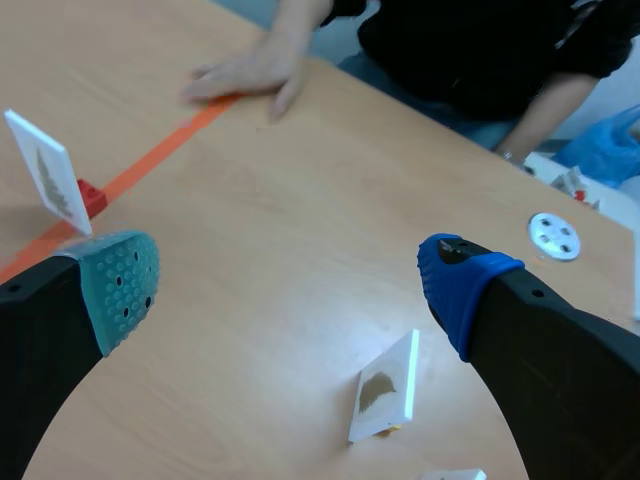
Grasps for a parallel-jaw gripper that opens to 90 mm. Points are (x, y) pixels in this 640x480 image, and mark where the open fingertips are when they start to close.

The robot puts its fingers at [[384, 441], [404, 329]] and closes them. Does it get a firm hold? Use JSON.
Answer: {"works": true}

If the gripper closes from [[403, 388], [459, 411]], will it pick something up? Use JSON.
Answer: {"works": false, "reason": "finger_hits_object"}

